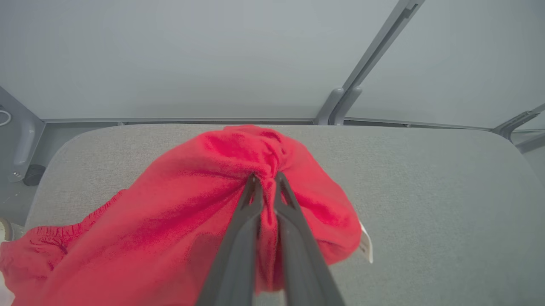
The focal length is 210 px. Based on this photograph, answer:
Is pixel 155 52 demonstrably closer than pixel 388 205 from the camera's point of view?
No

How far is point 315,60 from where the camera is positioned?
0.537m

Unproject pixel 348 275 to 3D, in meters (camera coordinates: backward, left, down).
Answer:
(-0.299, -0.110, 0.162)

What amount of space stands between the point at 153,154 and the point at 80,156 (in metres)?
0.110

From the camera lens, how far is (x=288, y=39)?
485mm

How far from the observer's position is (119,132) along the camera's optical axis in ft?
1.154

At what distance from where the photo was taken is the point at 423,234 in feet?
1.181

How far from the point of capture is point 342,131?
45.4 cm

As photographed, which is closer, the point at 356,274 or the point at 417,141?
the point at 356,274

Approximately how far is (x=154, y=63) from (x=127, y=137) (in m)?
0.228

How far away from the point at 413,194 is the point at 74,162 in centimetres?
58.3

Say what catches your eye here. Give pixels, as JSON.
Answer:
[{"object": "red garment", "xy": [179, 212]}, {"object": "white label", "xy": [366, 246]}]

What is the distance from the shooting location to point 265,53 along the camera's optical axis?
0.514 meters

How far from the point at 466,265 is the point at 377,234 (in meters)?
0.183

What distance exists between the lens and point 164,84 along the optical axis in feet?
1.742

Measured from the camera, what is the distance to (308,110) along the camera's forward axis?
0.711m

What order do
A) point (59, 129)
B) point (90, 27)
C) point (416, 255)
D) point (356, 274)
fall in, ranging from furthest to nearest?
point (59, 129)
point (90, 27)
point (416, 255)
point (356, 274)

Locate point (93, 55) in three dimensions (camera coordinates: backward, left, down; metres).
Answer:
(-0.423, 0.376, -0.228)
